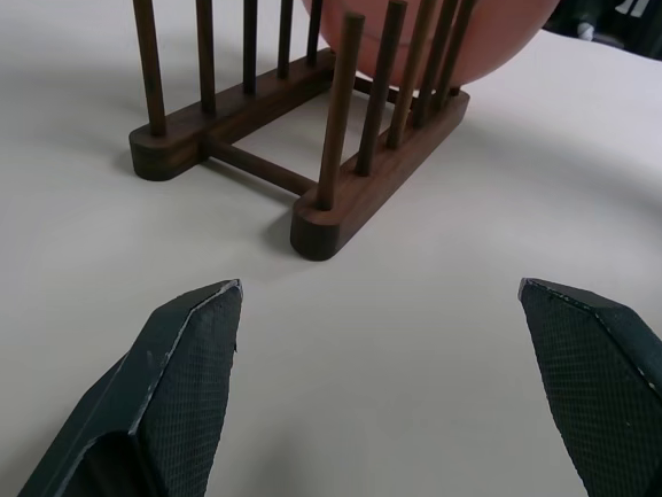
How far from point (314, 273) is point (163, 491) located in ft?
0.44

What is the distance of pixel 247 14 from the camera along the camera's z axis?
9.83 inches

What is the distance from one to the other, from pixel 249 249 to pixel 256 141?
0.322 feet

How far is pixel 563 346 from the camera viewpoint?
0.08m

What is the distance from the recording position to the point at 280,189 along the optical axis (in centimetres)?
23.6

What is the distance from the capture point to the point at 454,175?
0.901ft

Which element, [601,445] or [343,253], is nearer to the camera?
[601,445]

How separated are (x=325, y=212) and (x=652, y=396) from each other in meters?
0.15

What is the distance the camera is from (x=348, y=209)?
7.85 inches

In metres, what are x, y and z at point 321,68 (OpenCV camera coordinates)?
(-0.007, -0.132, 0.332)

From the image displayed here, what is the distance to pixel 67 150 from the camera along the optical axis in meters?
0.23

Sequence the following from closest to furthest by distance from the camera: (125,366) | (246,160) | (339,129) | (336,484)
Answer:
(125,366) < (336,484) < (339,129) < (246,160)

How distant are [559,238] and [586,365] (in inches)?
7.22

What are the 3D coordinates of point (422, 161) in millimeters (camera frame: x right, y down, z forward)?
(57, -54, 280)

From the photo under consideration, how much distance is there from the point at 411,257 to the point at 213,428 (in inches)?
5.65

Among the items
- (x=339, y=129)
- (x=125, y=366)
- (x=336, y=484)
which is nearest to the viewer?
(x=125, y=366)

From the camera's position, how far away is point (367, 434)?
0.448 ft

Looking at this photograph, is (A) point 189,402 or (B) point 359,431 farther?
(B) point 359,431

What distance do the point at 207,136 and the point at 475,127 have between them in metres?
0.20

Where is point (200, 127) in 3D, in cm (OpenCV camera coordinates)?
(-6.8, -6.3, 23.8)

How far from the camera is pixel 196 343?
0.07m

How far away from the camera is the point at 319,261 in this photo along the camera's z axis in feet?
0.65

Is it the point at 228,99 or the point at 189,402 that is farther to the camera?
the point at 228,99
